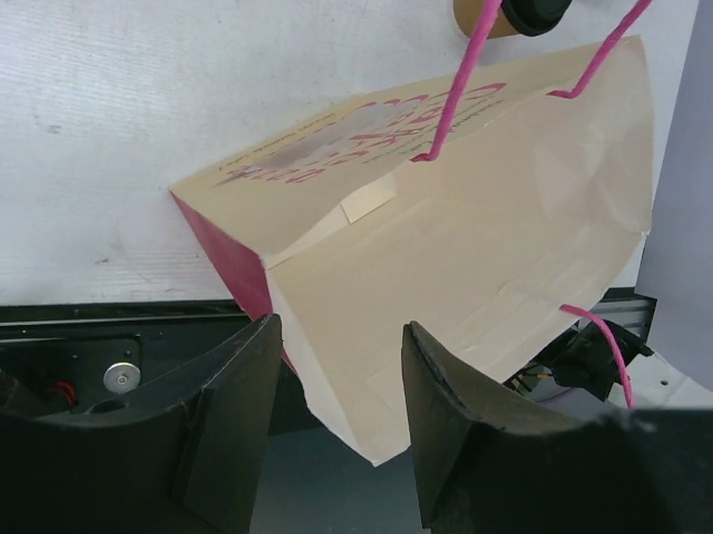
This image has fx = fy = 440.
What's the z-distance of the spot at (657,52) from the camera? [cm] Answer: 63.5 centimeters.
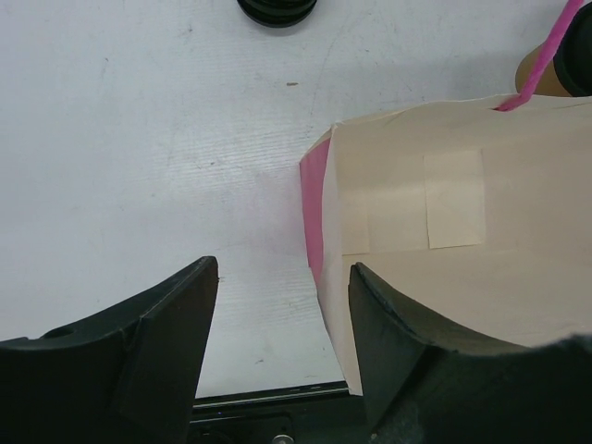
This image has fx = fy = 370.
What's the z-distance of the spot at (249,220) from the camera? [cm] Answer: 41.0 centimeters.
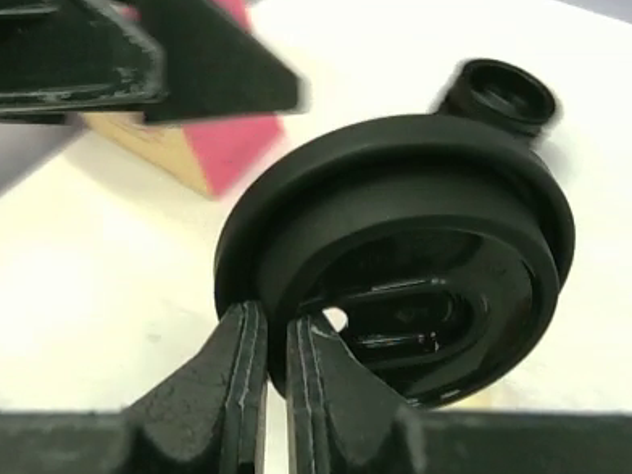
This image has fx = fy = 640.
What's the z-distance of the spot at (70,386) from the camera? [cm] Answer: 51.8 centimeters.
